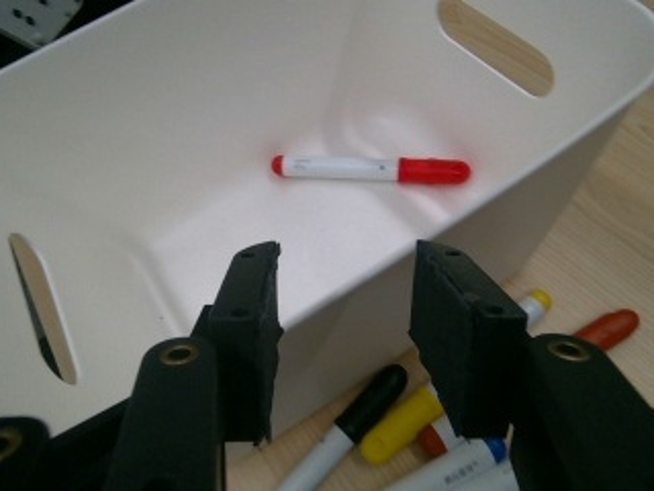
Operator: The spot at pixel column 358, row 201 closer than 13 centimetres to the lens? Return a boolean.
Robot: false
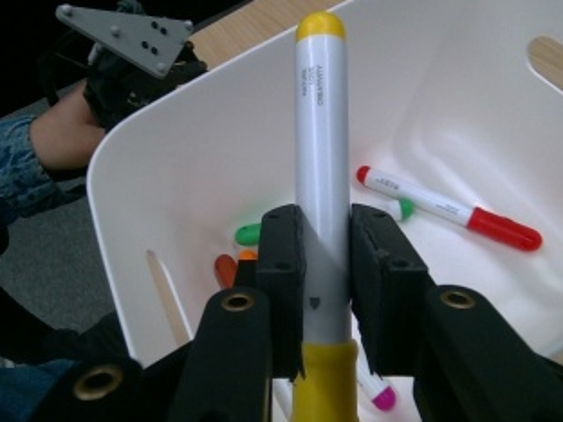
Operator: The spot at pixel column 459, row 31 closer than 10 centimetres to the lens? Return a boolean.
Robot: false
